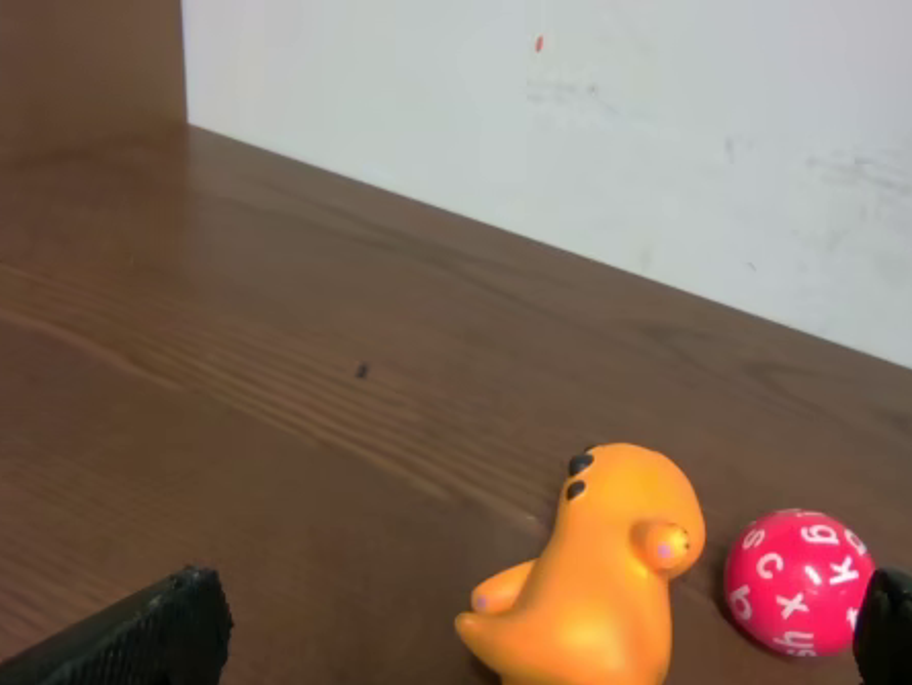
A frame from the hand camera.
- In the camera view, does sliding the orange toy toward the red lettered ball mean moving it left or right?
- Right.
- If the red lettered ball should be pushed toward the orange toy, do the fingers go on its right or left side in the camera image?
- Right.
